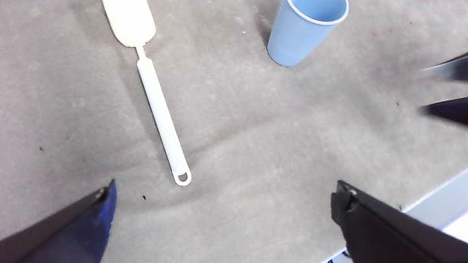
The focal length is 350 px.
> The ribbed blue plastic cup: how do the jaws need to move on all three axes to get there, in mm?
Right 112 mm, up 53 mm, forward 359 mm
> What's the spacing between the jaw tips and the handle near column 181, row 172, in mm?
274 mm
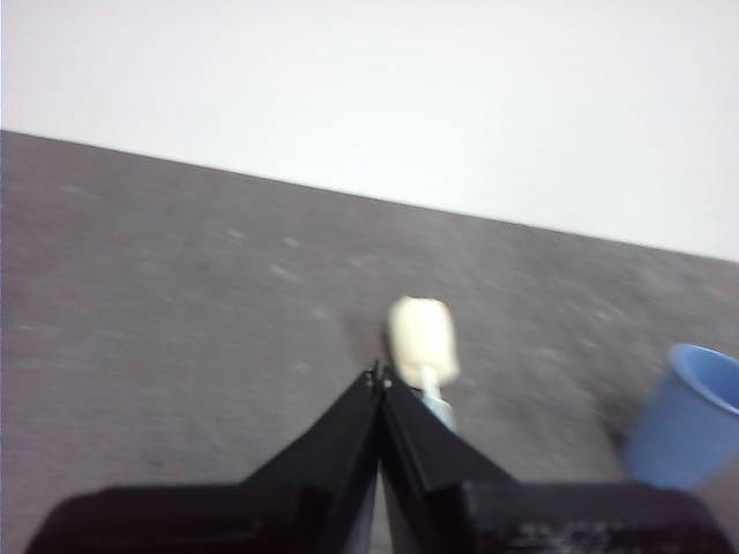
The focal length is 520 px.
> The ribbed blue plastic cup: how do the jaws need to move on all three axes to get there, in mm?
Right 229 mm, down 179 mm, forward 213 mm
